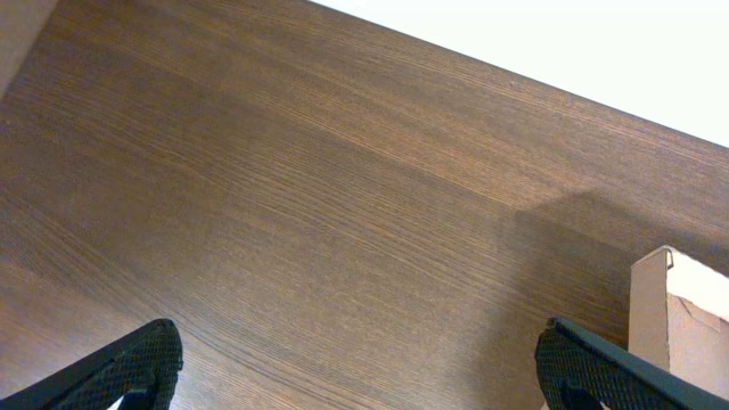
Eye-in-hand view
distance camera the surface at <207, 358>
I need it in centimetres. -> 39.4
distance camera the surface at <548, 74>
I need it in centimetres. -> 41.3
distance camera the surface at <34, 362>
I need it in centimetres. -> 40.2
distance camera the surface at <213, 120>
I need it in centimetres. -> 43.9
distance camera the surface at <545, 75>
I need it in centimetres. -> 41.7
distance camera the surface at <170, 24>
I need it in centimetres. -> 46.3
